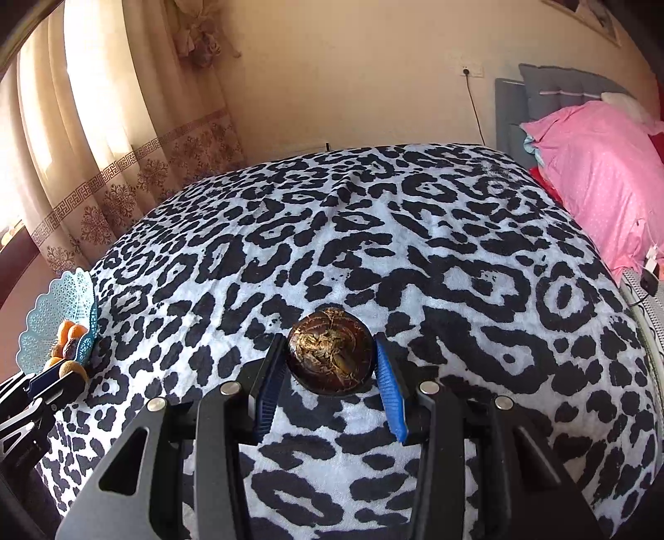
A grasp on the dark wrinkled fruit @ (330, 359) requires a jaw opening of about 4 cm.
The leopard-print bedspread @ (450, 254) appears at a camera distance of 21 cm.
